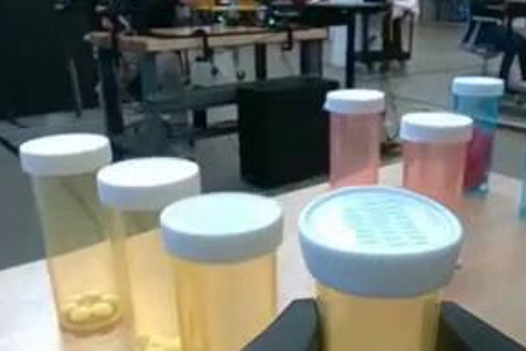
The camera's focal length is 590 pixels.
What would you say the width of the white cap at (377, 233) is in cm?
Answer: 2 centimetres.
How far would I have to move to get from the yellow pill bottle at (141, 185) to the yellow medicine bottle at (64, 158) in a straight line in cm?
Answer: 4 centimetres.
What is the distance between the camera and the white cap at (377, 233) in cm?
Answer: 9 centimetres.
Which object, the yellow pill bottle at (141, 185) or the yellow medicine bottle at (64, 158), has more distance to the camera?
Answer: The yellow medicine bottle.
